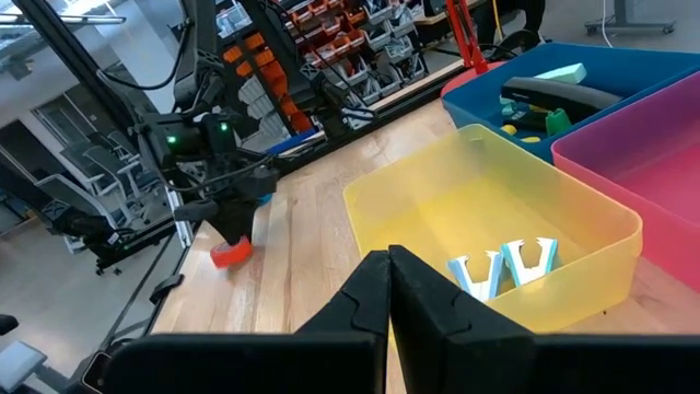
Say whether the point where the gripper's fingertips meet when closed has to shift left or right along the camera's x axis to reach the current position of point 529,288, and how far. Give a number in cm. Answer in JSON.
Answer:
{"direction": "right", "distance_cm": 10.2}

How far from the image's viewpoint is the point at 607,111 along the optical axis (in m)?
0.333

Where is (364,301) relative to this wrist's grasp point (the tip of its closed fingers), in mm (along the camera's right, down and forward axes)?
(-8, 1, -40)

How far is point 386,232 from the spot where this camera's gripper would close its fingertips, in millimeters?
341

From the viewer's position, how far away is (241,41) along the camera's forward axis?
254.5 centimetres

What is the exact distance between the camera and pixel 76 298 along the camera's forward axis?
300.6 cm

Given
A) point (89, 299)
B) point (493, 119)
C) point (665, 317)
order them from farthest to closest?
1. point (89, 299)
2. point (493, 119)
3. point (665, 317)

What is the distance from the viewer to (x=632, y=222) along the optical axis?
22.8cm

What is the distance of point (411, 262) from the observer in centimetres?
9.1

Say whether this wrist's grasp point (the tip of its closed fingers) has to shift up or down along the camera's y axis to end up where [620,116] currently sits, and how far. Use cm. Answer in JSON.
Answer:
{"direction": "up", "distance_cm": 9.5}

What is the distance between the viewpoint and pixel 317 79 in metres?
0.700

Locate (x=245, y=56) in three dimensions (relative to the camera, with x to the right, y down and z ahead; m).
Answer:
(-0.785, -1.049, 2.594)

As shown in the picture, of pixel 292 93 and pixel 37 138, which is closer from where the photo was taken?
pixel 292 93

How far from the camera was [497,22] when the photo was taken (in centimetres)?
239.3

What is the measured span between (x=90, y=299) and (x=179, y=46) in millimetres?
3170

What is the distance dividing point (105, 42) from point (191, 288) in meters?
5.060

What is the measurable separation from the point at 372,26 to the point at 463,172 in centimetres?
211.8

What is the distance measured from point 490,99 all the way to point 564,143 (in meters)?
0.250

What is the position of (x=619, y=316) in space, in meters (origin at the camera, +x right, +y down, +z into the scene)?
(0.186, 0.082, 0.244)

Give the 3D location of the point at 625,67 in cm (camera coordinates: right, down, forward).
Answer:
(32.5, -15.7, 41.7)

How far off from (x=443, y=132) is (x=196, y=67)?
402 millimetres

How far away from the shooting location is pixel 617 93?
1.448 ft

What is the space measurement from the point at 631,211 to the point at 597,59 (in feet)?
1.052

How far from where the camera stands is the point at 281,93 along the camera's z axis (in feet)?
8.865

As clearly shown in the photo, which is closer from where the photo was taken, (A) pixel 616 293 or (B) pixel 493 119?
(A) pixel 616 293

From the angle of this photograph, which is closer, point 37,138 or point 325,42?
point 325,42

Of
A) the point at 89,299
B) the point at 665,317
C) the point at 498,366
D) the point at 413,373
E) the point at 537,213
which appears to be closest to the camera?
the point at 498,366
